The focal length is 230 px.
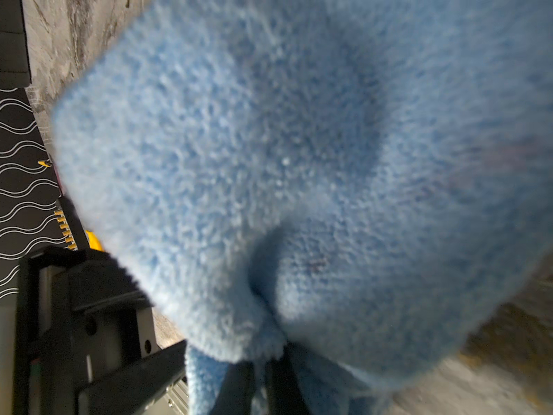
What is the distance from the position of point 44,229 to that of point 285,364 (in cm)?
72.7

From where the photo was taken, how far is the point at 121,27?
0.536 feet

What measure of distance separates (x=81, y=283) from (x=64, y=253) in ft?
0.090

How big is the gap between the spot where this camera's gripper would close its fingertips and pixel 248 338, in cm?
1.6

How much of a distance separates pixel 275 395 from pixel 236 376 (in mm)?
13

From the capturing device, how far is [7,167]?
47.9cm

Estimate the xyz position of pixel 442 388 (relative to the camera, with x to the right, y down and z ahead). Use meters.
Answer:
(0.062, 0.063, 0.092)

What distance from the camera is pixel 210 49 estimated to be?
4.6 cm

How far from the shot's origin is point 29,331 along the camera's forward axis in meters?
0.093

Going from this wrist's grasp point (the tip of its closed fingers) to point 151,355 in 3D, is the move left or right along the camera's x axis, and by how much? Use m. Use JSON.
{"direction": "left", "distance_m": 0.064}

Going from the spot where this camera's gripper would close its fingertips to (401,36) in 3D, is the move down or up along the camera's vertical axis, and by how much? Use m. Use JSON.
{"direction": "up", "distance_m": 0.084}

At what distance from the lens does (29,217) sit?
508 millimetres

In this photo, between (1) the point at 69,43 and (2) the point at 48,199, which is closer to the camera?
(1) the point at 69,43

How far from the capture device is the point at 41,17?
0.263 m

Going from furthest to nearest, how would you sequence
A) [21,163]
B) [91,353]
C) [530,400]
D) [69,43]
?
[21,163] > [69,43] > [91,353] > [530,400]

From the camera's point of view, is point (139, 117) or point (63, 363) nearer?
point (139, 117)

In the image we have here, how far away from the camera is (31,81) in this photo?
392mm

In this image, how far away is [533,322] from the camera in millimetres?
71

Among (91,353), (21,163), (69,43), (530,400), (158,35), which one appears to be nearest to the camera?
(158,35)

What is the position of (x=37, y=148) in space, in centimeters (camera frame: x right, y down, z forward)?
(-56.7, -13.1, 51.2)

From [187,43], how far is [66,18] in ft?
0.976

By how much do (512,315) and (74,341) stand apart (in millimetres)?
158

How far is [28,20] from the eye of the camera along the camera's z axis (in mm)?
299

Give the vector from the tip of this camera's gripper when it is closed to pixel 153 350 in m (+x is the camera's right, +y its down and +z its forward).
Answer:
(-0.071, 0.033, 0.044)

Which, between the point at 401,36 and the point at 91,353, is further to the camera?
the point at 91,353

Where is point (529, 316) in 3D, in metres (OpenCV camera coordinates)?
(0.072, 0.029, 0.071)
